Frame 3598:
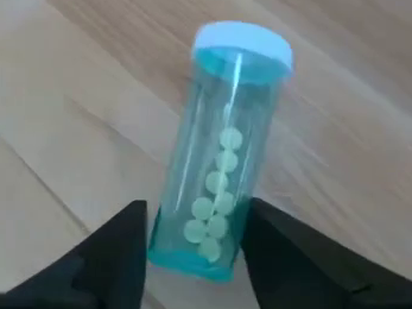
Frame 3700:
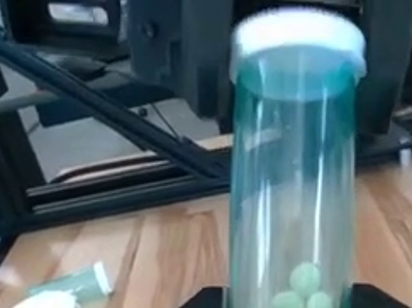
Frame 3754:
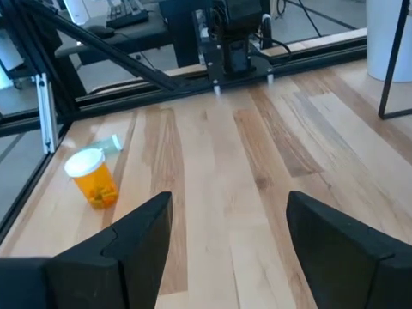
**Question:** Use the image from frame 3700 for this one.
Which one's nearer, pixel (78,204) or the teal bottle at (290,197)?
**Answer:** The teal bottle at (290,197).

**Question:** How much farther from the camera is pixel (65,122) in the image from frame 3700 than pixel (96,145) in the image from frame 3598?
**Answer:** 0.828 m.

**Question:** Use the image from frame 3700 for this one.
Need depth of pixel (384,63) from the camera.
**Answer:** 0.114 m.

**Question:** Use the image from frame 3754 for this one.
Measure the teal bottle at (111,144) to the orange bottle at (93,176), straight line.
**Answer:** 0.128 m.

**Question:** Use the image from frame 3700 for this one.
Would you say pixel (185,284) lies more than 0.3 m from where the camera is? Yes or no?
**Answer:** Yes.

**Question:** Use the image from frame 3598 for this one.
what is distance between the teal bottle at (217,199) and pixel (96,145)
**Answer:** 0.041 m.

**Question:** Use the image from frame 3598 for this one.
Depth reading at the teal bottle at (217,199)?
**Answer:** 0.102 m.

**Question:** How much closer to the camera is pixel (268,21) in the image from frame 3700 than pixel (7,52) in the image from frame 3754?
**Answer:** 3.176 m.

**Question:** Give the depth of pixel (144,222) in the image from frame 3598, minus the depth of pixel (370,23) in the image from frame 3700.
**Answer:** -0.026 m.

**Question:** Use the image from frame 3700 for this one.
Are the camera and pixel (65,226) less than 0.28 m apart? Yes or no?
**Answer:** No.

